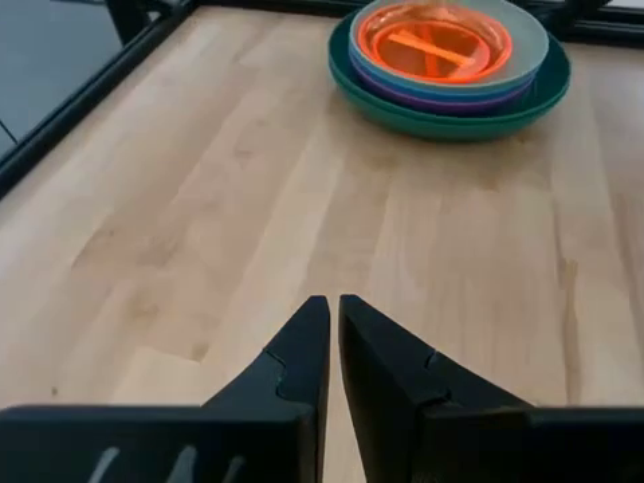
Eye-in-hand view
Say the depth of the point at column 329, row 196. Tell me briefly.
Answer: The point at column 329, row 196 sits 15.5 inches from the camera.
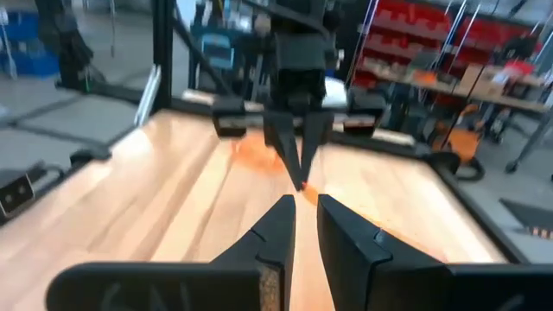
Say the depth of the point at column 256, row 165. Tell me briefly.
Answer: The point at column 256, row 165 sits 22.2 inches from the camera.
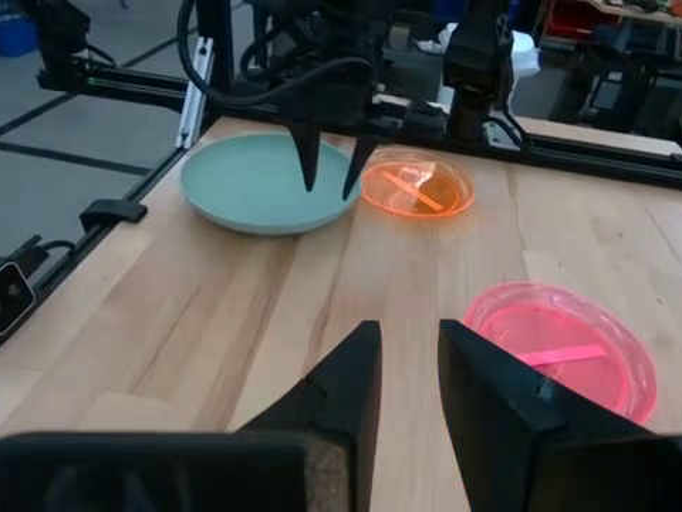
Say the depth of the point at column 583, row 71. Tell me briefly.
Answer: The point at column 583, row 71 sits 103.7 inches from the camera.
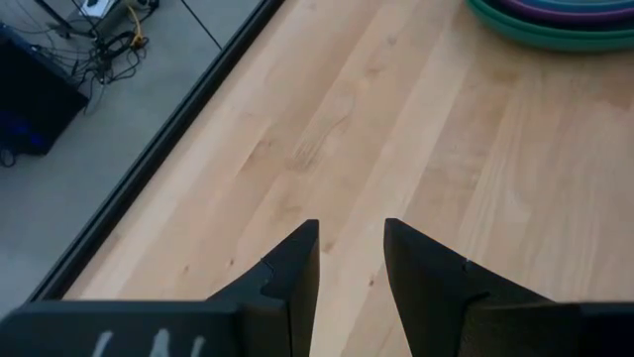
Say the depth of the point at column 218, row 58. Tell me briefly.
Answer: The point at column 218, row 58 sits 17.6 inches from the camera.
